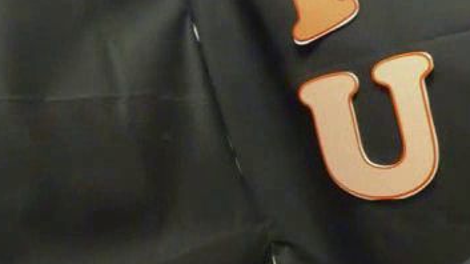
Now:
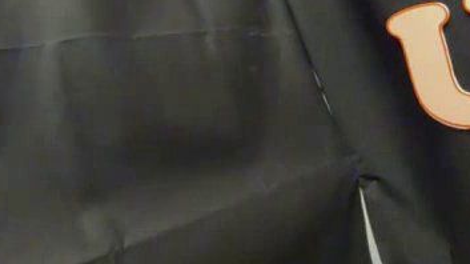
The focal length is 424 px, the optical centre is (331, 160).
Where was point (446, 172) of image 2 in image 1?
[358, 237]
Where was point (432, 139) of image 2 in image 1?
[342, 206]
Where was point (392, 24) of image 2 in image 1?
[303, 93]
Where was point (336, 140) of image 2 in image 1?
[247, 203]
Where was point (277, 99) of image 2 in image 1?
[187, 163]
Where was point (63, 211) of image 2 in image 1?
out of view
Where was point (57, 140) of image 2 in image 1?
out of view
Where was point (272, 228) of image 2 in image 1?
out of view
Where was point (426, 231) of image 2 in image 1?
out of view
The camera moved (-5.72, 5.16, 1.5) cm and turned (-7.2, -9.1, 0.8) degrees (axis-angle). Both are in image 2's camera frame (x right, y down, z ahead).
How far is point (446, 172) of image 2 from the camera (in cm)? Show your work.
Match in image 1: (358, 237)
Lens distortion: too large to triangulate
Estimated depth ≈ 100.3 cm
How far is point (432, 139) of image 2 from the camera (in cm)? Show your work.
Match in image 1: (342, 206)
Lens distortion: too large to triangulate
Estimated depth ≈ 100.4 cm
